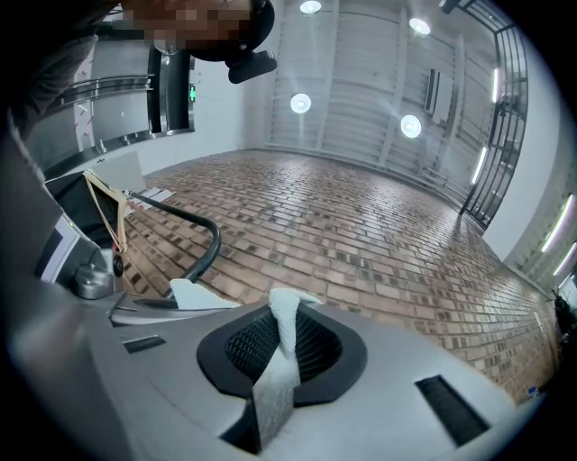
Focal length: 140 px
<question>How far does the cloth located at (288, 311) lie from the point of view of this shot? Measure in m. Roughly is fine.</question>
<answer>About 0.08 metres.</answer>
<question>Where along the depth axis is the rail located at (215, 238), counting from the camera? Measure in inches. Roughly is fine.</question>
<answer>About 11 inches.</answer>
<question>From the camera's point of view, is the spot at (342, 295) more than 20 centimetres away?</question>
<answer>Yes.</answer>
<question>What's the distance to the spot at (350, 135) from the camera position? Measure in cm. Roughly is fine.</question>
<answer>About 331 centimetres.</answer>
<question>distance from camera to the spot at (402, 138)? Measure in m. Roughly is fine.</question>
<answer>About 2.76 metres.</answer>
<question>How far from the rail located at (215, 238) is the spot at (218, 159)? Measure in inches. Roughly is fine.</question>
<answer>About 95 inches.</answer>
